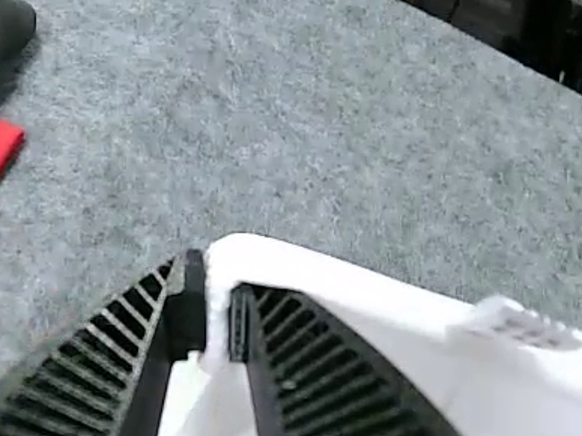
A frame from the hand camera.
### Estimate how far from the lens the surface at (384, 110) is. Report lengths in millimeters. Just the number.
328

### the depth at the surface at (203, 197), in millimeters? Just the number.
287

### How far is the surface at (268, 345) from where the picture was taken, in millimeters? Just the number.
108

### Identify the one closer to the camera: the surface at (160, 212) or the surface at (403, 148).
surface at (160, 212)

